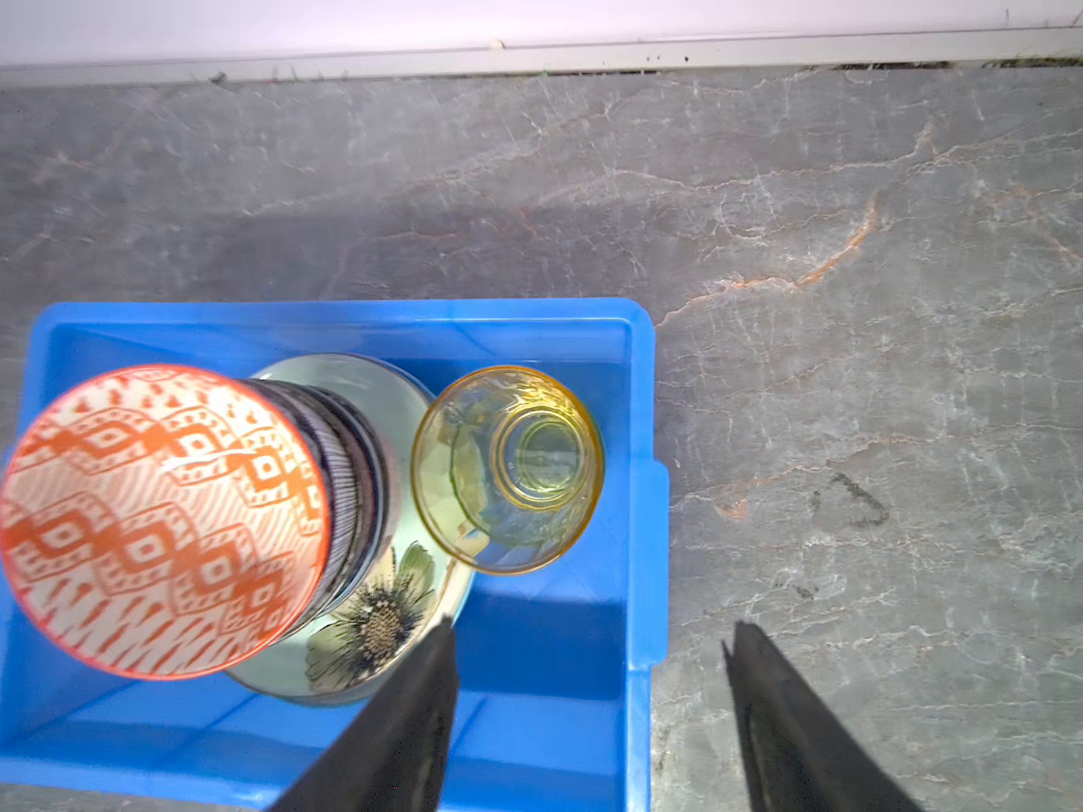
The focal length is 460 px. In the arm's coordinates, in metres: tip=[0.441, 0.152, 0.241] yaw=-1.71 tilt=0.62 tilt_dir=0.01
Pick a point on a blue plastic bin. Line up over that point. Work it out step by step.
Blue plastic bin: at (561, 633)
Going straight down, the gripper lands at: (623, 518)
Gap right in the image ≈ -0.044 m
Gap up in the image ≈ -0.071 m
Image right, in the arm's axes = (cos(yaw), sin(yaw)) = (cos(-1.71), sin(-1.71)) = (-0.139, -0.990)
Image up, in the arm's axes = (-sin(yaw), cos(yaw)) = (0.990, -0.139)
Move = gap right * image right + gap up * image up = -0.044 * (-0.139, -0.990) + (-0.071) * (0.990, -0.139) = (-0.064, 0.053) m
New position = tip + move = (0.441, 0.152) + (-0.064, 0.053) = (0.377, 0.205) m
Length of the move = sqrt((-0.064)^2 + 0.053^2) = 0.083 m
Lined up to begin with (within 0.02 m)? 0.083 >= 0.02, so no
